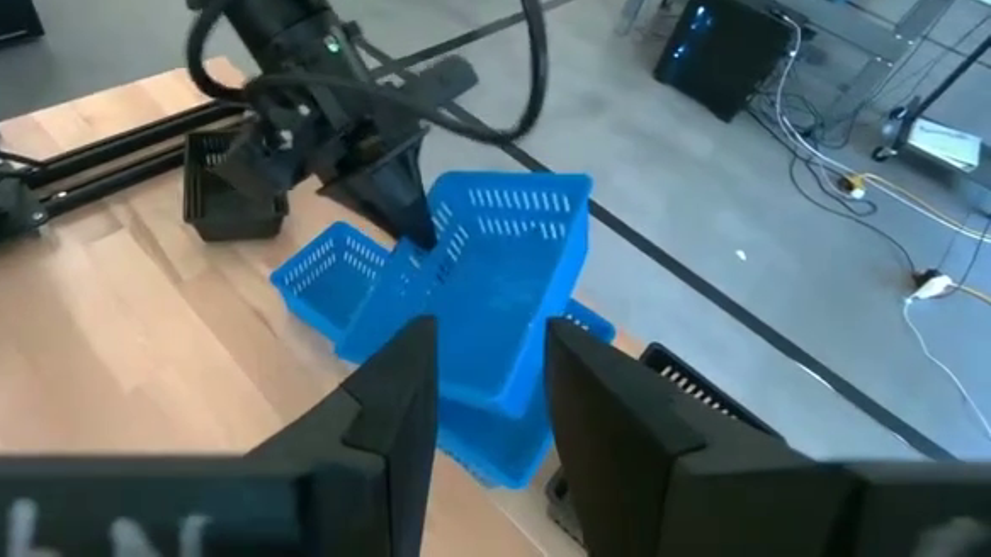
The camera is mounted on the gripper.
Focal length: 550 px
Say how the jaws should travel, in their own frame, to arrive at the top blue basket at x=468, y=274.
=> right: 0.2 centimeters, then down: 9.5 centimeters, then forward: 25.8 centimeters
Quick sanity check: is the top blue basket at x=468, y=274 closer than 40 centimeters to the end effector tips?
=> yes
